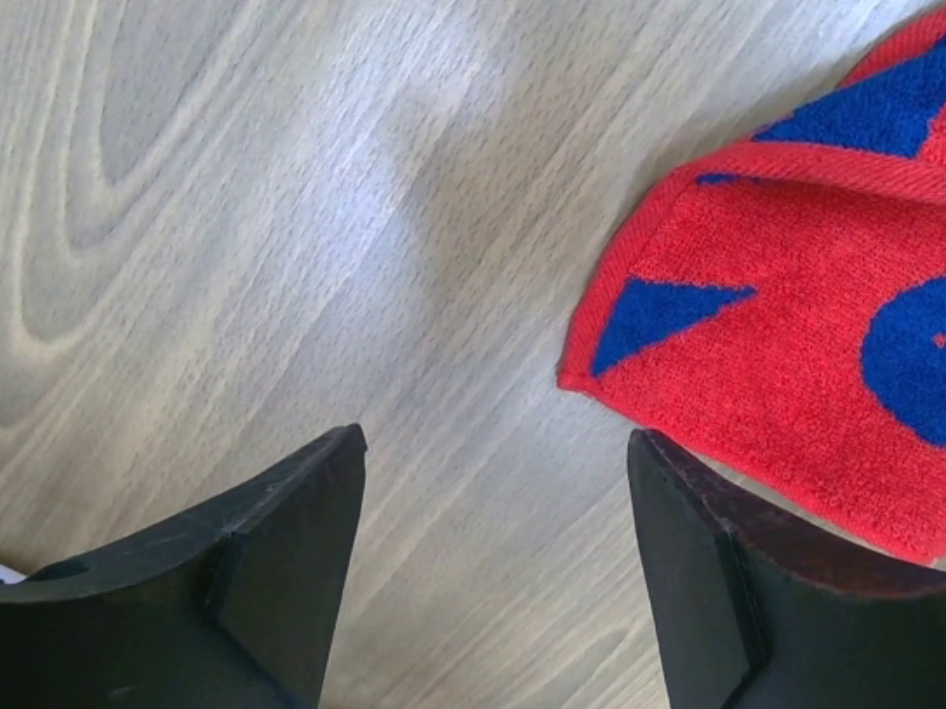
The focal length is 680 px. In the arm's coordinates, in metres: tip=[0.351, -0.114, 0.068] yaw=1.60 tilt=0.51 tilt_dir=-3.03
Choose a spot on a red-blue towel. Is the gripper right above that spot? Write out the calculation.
Red-blue towel: at (832, 304)
Spot straight below the gripper: (509, 353)
Gap right in the picture ≈ 0.088 m
Gap up in the picture ≈ 0.017 m
Picture right, in the arm's axes = (cos(yaw), sin(yaw)) = (cos(1.60), sin(1.60)) = (-0.029, 1.000)
Picture up, in the arm's axes = (-sin(yaw), cos(yaw)) = (-1.000, -0.029)
Move = gap right × picture right + gap up × picture up = 0.088 × (-0.029, 1.000) + 0.017 × (-1.000, -0.029) = (-0.020, 0.088) m
Target = tip + move = (0.351, -0.114) + (-0.020, 0.088) = (0.331, -0.026) m
Distance to move = √((-0.020)² + 0.088²) = 0.090 m
Lined up (within 0.02 m)? 0.090 ≥ 0.02, so no
